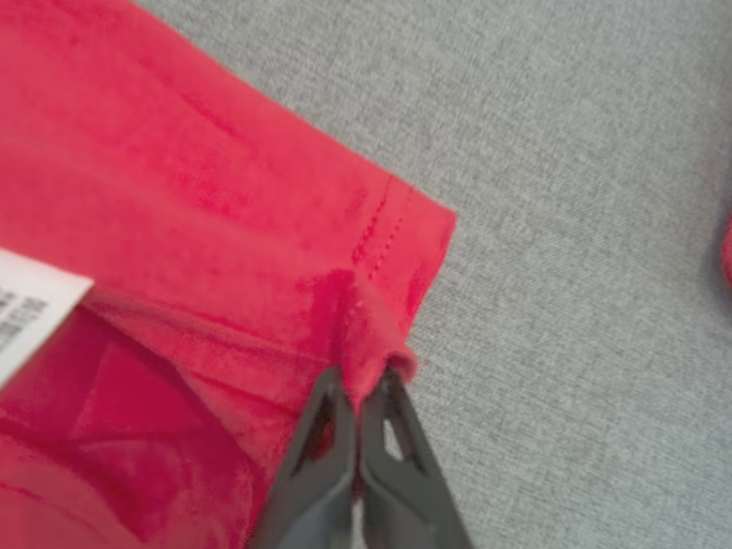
Depth of the spot at x=634, y=292 from the viewer in mm?
Answer: 176 millimetres
Depth of the spot at x=204, y=492 from the viewer in mm?
Answer: 125 millimetres
Depth of the spot at x=212, y=213 from the viewer in mm?
Answer: 131 millimetres
